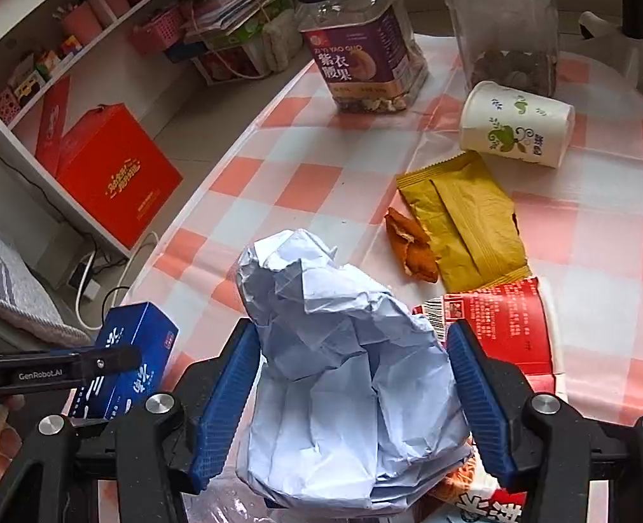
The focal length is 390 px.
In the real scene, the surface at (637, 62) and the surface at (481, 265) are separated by 58.2 centimeters, point to point.
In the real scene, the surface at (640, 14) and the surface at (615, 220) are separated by 52.5 centimeters, point to point.
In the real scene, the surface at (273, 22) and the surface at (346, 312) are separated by 125.0 centimeters, point to point.
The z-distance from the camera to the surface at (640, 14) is 39.4 centimeters.
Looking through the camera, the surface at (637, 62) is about 44.3 centimeters away.
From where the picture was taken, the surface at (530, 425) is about 7.0 centimeters away.
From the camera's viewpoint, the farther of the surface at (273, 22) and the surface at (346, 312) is the surface at (273, 22).
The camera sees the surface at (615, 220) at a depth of 22.8 centimeters.
